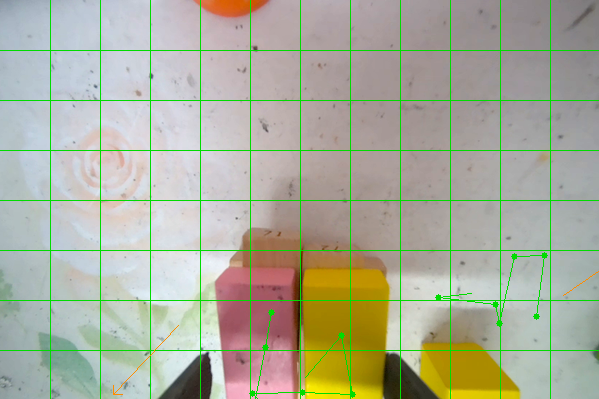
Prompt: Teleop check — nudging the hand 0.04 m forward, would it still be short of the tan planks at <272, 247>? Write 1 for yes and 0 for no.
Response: 0

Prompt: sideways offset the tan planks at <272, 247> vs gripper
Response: 0.009 m to the left.

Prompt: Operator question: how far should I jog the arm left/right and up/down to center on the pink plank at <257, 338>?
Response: 0.014 m to the left, 0.011 m up.

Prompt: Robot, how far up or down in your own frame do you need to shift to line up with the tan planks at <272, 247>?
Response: 0.036 m up.

